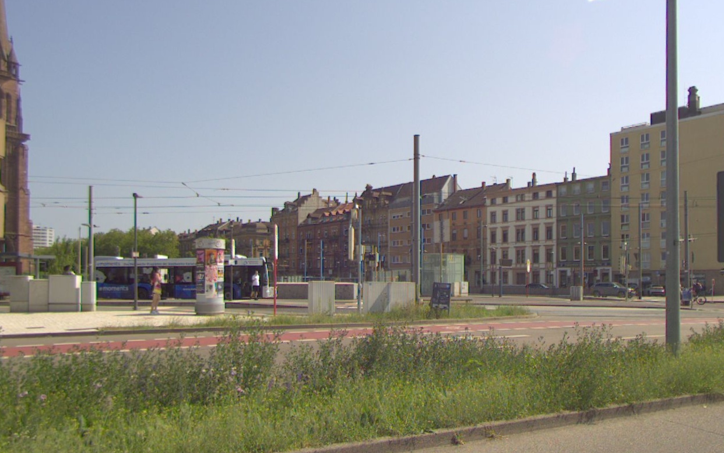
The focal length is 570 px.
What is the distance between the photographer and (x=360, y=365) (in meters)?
6.72

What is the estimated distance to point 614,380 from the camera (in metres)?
6.01

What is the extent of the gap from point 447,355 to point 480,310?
1360 centimetres

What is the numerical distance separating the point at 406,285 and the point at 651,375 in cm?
1433

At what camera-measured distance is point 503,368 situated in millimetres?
6676

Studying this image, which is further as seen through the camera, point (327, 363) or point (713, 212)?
point (713, 212)

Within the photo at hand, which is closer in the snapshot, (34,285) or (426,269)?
(34,285)

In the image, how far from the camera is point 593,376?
6005mm

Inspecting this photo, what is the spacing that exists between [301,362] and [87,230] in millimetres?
34796

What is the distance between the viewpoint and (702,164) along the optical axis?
73.9m

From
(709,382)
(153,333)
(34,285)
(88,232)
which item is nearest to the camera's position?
(709,382)

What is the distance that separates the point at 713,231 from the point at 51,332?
1558 cm

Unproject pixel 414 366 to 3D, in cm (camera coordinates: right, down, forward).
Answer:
(69, 176, 735)

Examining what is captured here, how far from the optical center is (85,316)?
2024cm

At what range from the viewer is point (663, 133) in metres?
8.69

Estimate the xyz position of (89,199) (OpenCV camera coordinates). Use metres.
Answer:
(-17.13, -1.57, 37.35)

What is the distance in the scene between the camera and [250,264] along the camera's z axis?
39844mm

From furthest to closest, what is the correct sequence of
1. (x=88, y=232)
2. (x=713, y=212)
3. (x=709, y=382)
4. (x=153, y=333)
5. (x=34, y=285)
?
(x=88, y=232)
(x=34, y=285)
(x=153, y=333)
(x=713, y=212)
(x=709, y=382)

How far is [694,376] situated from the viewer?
666 cm

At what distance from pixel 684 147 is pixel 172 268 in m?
68.2

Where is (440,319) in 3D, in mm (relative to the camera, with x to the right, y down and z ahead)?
(2604, 2907, 18464)

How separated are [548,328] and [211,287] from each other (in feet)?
41.6
